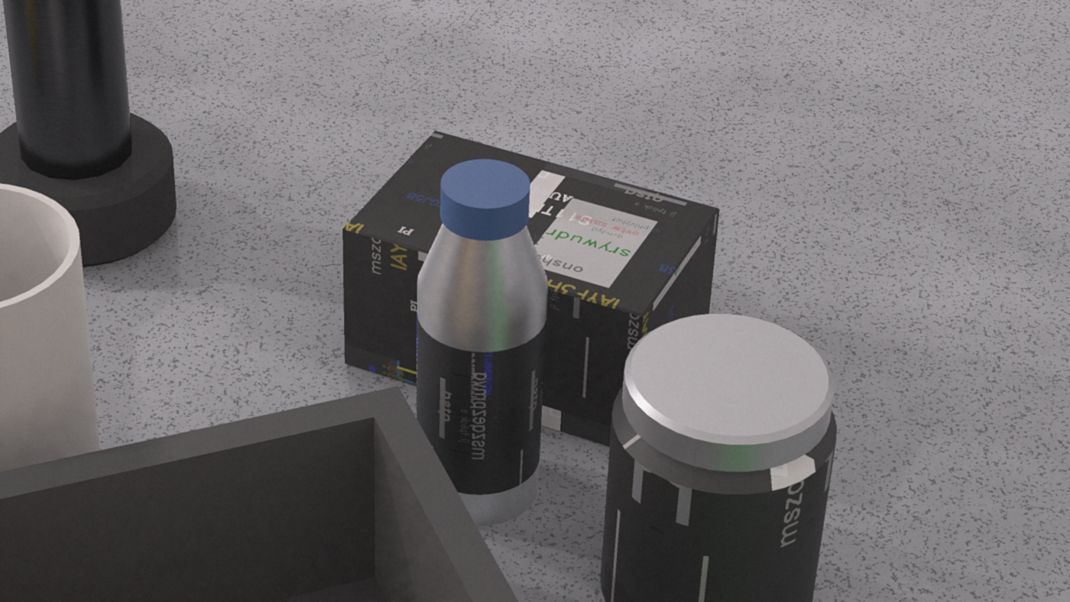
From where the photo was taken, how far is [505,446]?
811mm

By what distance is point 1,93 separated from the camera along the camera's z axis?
1.058 meters

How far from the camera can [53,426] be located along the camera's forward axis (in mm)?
777

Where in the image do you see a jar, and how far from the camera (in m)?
(718, 465), 0.725 m

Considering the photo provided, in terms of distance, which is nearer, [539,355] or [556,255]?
[539,355]

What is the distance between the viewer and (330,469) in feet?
2.512

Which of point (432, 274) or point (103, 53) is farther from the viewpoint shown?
point (103, 53)

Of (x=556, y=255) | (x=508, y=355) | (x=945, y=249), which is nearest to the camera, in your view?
(x=508, y=355)

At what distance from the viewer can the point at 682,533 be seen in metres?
0.741

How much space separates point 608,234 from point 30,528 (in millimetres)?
252

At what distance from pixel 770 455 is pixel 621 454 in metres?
0.051

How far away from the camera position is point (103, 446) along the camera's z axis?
33.79 inches

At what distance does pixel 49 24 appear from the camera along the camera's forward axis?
0.896m

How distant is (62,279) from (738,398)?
22.4 centimetres

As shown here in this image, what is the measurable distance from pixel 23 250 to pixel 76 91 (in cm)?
12.9

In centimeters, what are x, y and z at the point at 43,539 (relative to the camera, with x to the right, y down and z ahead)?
(-15.8, 7.7, 73.6)

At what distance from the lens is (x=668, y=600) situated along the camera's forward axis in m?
0.760

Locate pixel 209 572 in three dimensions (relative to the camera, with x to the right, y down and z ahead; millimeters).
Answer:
(-109, 91, 772)
